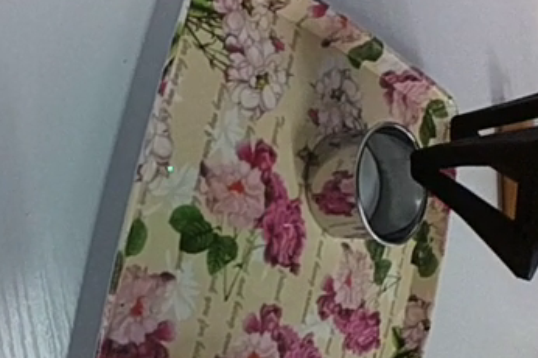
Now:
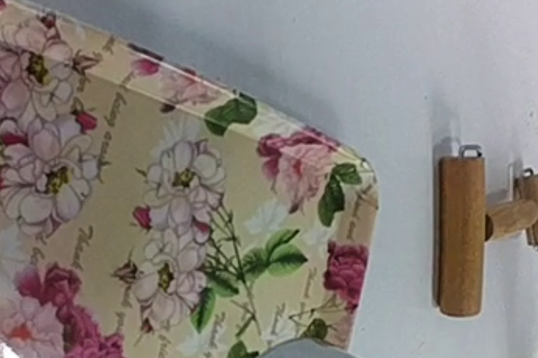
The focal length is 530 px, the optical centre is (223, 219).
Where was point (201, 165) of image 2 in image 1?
[347, 87]
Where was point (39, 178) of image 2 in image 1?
[251, 78]
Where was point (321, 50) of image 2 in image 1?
[414, 18]
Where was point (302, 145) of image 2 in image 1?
[409, 82]
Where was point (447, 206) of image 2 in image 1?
hidden
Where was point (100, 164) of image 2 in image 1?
[287, 75]
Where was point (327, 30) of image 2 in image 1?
[417, 4]
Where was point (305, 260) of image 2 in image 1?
hidden
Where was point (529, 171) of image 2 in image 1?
out of view
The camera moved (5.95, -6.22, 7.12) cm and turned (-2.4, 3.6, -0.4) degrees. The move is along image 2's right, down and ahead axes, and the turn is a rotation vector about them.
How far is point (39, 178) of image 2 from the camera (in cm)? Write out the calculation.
Same point in image 1: (251, 78)
Lens distortion: too large to triangulate
Depth ≈ 16.8 cm
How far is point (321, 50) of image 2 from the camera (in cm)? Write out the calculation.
Same point in image 1: (414, 18)
Lens distortion: too large to triangulate
Depth ≈ 25.1 cm
